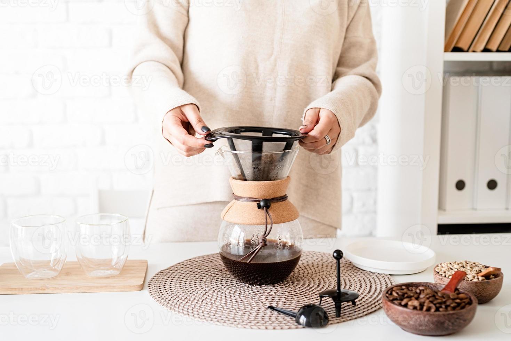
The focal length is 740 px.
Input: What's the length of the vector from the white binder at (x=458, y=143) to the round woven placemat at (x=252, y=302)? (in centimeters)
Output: 91.7 centimeters.
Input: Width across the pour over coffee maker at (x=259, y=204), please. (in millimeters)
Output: 105 millimeters.
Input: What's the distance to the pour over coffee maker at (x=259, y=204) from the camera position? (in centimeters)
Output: 112.2 centimeters.
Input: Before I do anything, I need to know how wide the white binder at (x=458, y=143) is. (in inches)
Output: 3.3 inches.
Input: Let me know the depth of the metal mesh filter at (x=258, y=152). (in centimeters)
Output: 112.8 centimeters.
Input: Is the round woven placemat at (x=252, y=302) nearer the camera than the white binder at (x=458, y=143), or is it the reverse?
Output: The round woven placemat.
